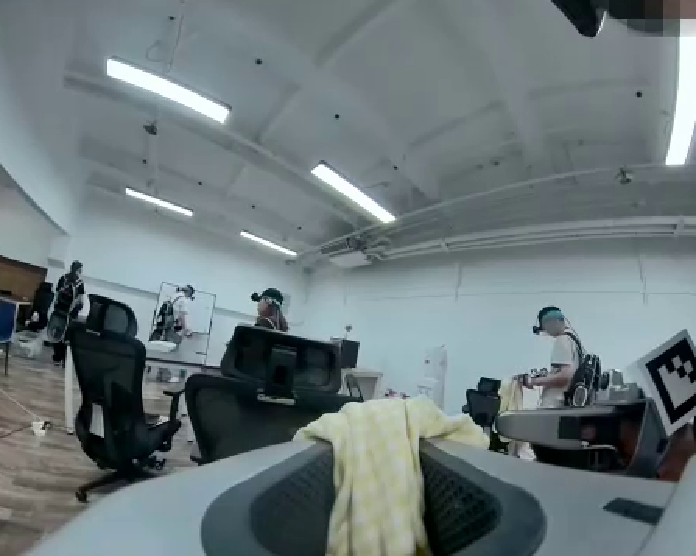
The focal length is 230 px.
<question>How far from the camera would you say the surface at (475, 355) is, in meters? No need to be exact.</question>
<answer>3.18 meters.</answer>
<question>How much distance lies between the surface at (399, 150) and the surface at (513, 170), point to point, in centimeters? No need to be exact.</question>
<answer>175 centimeters.</answer>
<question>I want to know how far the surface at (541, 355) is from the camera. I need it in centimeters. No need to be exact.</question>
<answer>251 centimeters.</answer>
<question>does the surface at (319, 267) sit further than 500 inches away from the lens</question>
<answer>No.</answer>
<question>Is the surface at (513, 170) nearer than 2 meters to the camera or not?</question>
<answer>No.</answer>
